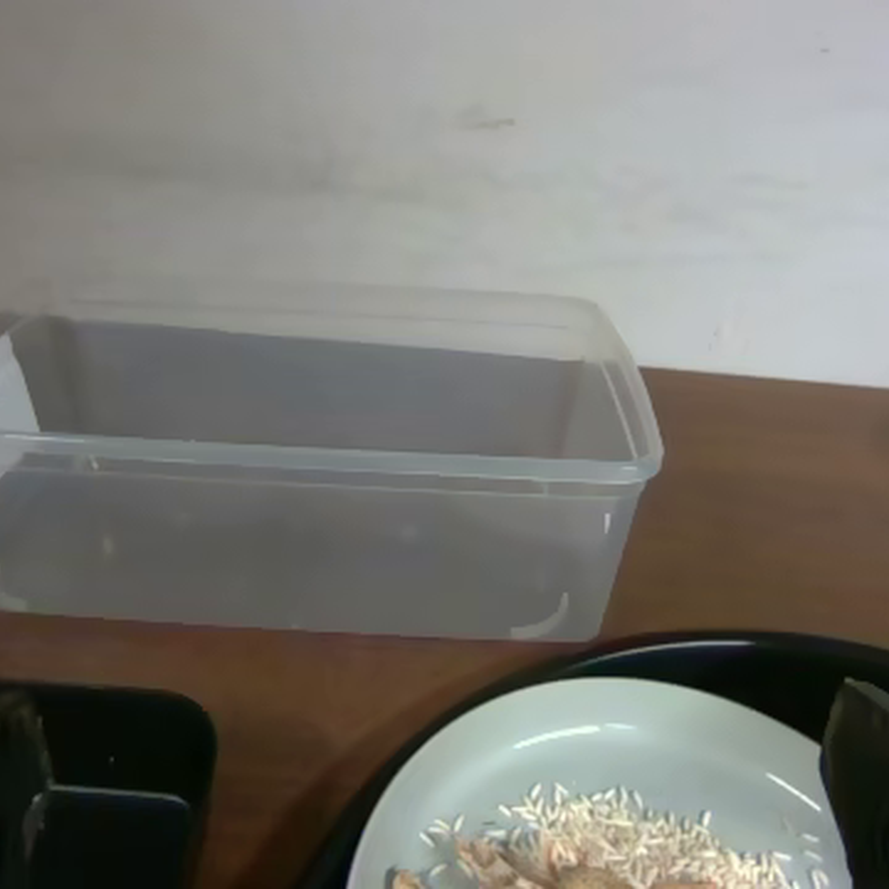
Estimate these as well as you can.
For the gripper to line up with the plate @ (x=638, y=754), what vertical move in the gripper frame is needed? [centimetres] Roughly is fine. 16 down
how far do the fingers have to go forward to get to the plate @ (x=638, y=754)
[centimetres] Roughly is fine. 14
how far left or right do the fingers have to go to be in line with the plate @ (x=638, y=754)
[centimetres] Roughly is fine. 7 right
